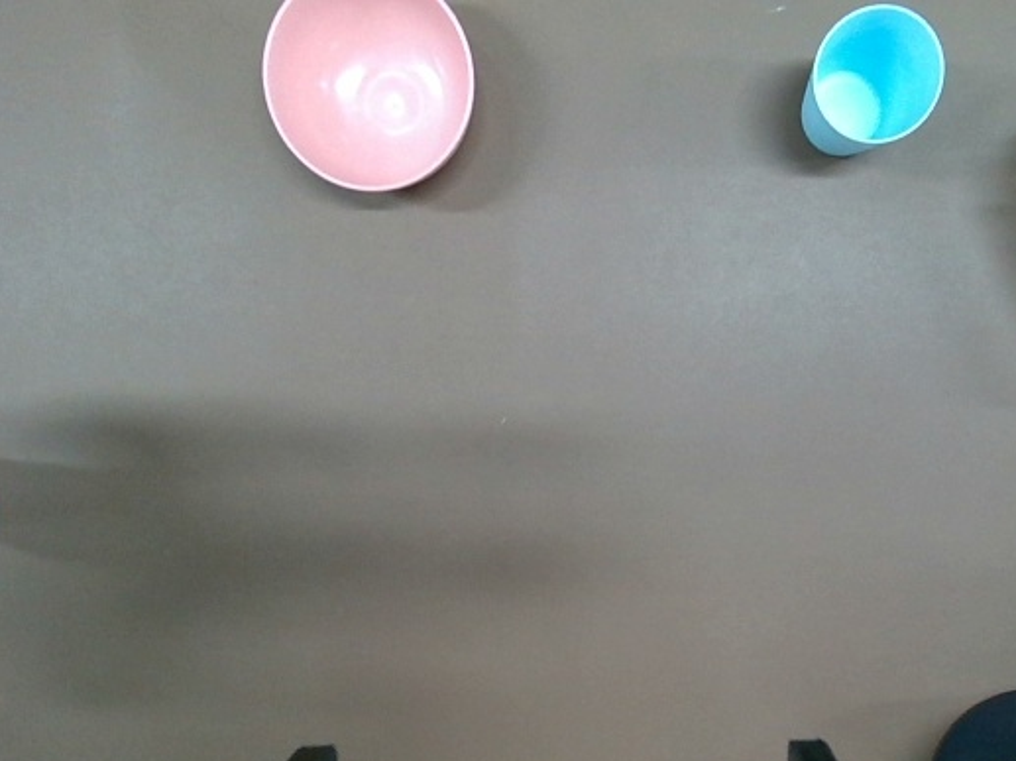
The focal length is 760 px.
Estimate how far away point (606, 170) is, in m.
0.535
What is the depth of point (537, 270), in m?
0.549
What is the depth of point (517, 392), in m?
0.565
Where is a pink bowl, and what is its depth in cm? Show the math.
Location: (366, 77)
Edge pixels: (266, 95), (472, 95)
Apparent size = 472 - 266 = 206 px
True size ~ 13.2 cm
Depth = focal length * true size / apparent size = 760 * 13.2 / 206 = 48.7 cm
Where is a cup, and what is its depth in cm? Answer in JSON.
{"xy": [877, 77], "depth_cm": 50.3}
